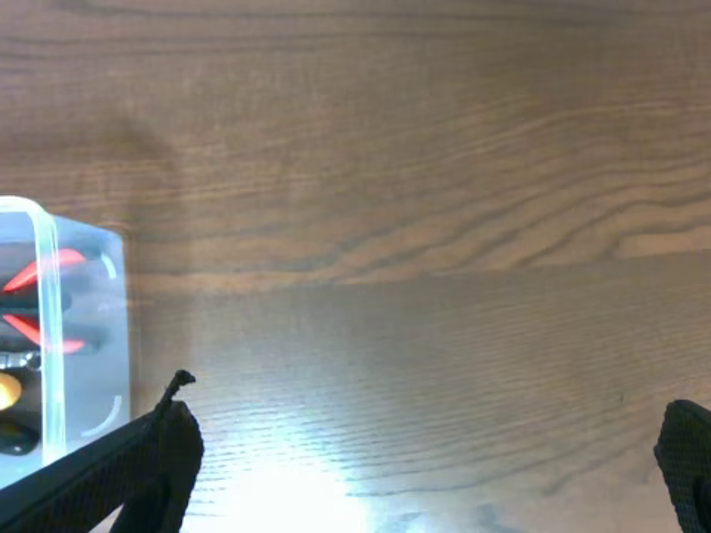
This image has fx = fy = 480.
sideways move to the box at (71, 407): left by 216 mm
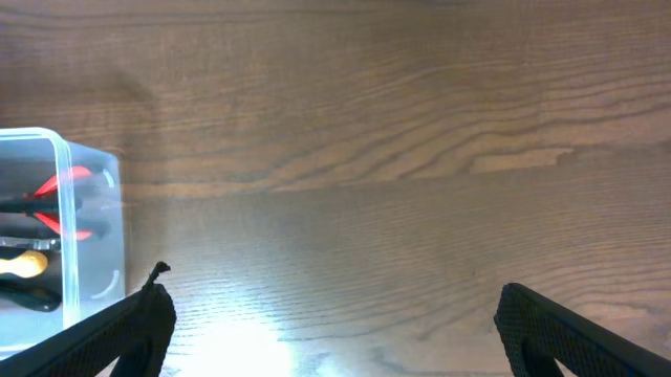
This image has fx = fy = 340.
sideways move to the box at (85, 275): left by 221 mm
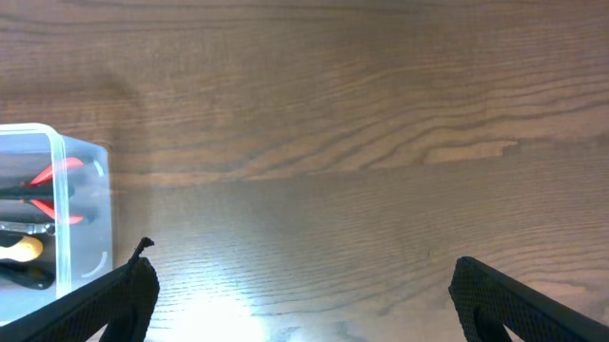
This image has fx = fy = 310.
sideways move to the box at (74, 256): left by 217 mm
